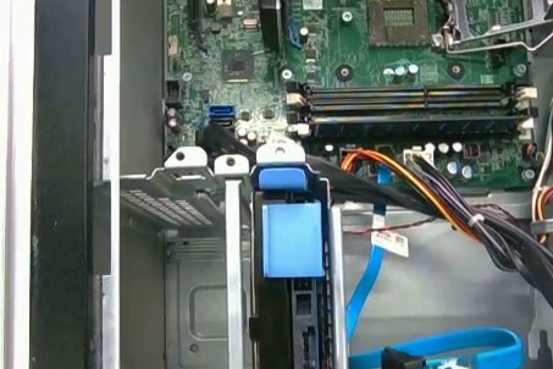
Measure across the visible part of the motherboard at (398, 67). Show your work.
Physical size ≈ 24.2 cm
Edge pixels: (166, 67), (527, 67)
Size in the image = 527 − 166 = 361 px
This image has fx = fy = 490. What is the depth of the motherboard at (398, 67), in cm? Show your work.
Depth = focal length × physical size ÷ size in the image = 490 × 24.2 ÷ 361 = 32.8 cm
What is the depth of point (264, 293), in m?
0.175
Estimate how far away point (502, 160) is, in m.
0.320
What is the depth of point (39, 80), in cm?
16.0
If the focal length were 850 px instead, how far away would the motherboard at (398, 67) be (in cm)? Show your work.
Depth = focal length × physical size ÷ size in the image = 850 × 24.2 ÷ 361 = 57.0 cm
